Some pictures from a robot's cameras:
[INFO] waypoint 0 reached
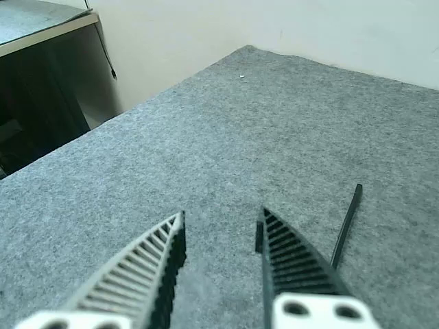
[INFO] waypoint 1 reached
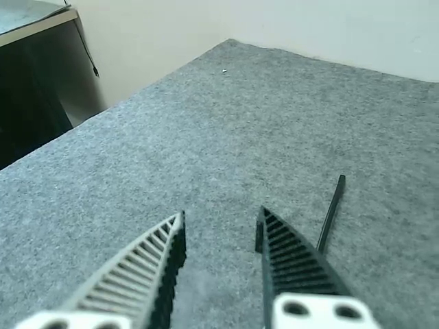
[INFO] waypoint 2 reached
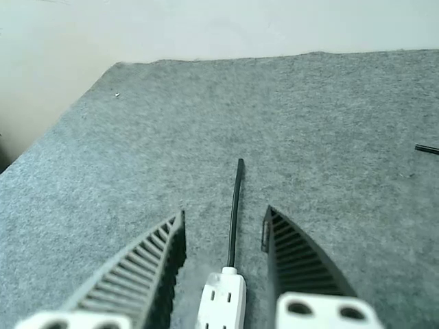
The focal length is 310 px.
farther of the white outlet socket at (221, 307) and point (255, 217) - Point (255, 217)
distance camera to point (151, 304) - 3.2 inches
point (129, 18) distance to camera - 20.7 inches
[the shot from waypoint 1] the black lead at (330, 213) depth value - 10.7 inches
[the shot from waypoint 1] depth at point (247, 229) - 10.8 inches
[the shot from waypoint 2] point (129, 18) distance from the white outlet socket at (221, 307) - 19.3 inches
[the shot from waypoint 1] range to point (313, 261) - 3.8 inches
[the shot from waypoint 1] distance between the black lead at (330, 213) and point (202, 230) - 4.5 inches
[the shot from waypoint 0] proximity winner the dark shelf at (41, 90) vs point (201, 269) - Point (201, 269)
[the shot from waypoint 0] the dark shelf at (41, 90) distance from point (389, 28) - 43.4 inches
